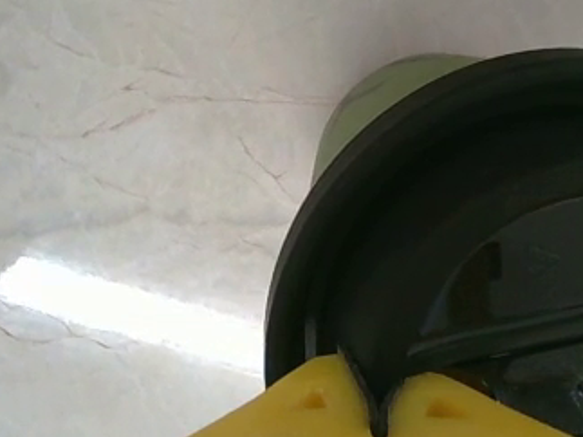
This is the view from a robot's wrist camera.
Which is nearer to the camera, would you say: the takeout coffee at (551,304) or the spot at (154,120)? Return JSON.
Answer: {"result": "takeout coffee at (551,304)"}
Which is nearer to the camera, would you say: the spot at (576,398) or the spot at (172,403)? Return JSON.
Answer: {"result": "spot at (576,398)"}
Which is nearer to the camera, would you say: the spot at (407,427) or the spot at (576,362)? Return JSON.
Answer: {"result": "spot at (407,427)"}
